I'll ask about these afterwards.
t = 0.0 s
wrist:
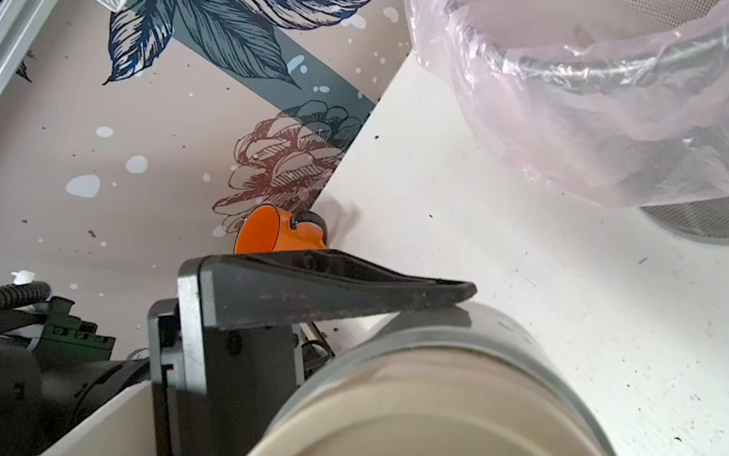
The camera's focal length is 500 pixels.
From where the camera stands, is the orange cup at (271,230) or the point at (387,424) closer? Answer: point at (387,424)
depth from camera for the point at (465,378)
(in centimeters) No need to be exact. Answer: 8
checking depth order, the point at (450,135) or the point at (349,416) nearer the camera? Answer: point at (349,416)
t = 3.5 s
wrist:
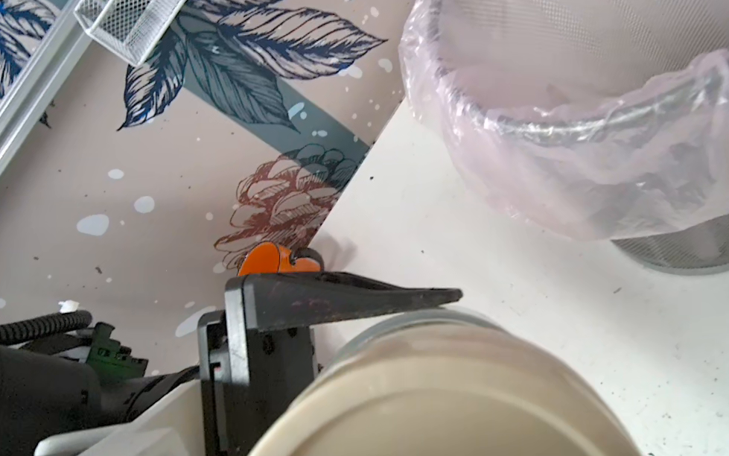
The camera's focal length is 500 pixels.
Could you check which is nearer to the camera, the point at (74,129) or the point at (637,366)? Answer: point at (637,366)
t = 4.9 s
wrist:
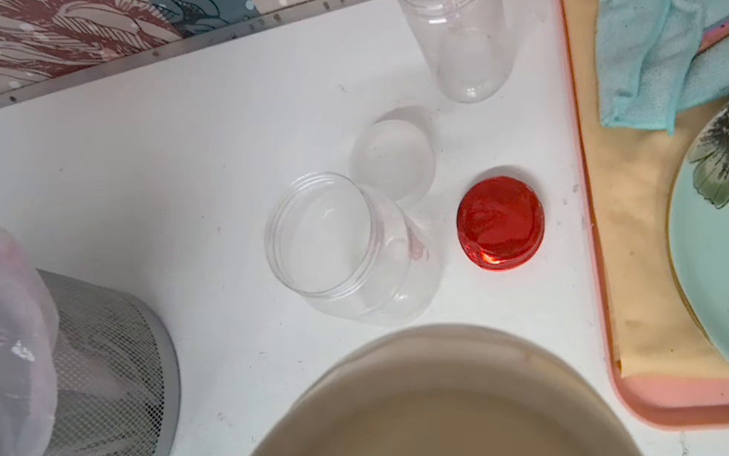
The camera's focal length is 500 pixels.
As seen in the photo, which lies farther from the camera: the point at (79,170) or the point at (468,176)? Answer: point at (79,170)
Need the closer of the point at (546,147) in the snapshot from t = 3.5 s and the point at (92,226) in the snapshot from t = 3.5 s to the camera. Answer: point at (546,147) in the snapshot from t = 3.5 s
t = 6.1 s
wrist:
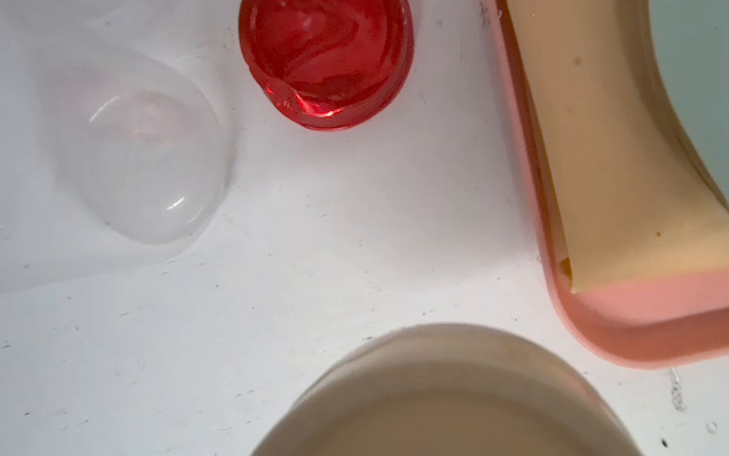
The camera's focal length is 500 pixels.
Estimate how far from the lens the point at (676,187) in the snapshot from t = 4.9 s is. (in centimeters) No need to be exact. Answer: 29
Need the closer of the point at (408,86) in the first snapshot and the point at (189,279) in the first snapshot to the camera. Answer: point at (189,279) in the first snapshot
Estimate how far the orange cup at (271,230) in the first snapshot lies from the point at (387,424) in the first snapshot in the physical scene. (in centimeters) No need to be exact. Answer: 59
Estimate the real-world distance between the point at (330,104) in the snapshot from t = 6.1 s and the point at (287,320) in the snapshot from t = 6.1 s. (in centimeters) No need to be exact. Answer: 8
